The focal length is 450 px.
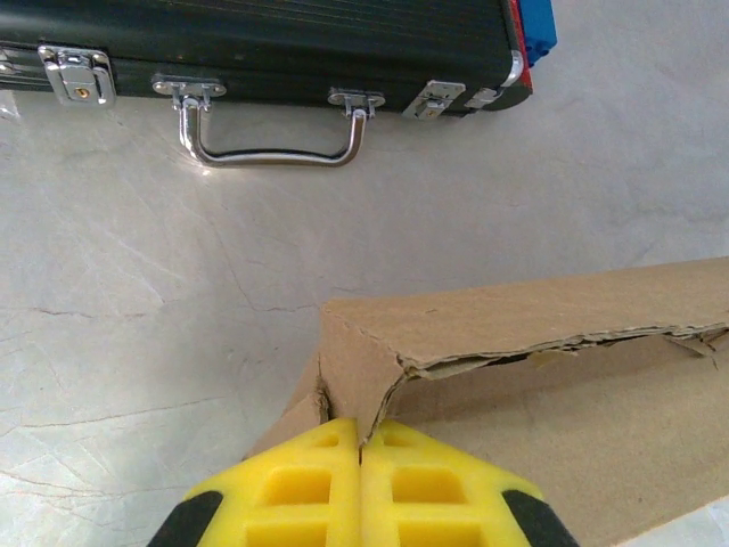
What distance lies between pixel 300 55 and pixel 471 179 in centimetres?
15.4

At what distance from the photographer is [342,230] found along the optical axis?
280 mm

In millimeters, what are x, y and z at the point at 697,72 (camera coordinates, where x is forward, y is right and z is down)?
(456, 349, -208)

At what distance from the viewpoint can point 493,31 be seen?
268mm

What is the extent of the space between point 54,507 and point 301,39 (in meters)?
0.25

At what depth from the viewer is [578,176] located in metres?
0.36

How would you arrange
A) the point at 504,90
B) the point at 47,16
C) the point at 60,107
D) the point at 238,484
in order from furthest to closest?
the point at 504,90, the point at 60,107, the point at 47,16, the point at 238,484

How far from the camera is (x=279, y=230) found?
0.27 meters

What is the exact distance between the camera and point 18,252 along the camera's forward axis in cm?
21.6

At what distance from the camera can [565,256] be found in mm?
343

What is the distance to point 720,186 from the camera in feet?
1.42

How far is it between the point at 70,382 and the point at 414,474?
20.6 centimetres

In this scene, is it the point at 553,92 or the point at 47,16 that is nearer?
the point at 47,16

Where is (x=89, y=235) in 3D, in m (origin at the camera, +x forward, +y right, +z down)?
(0.228, -0.138, -0.020)

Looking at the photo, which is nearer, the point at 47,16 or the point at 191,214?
the point at 47,16

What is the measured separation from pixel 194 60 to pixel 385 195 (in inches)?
5.38

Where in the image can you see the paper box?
(547, 343)

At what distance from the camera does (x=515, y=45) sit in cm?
27.1
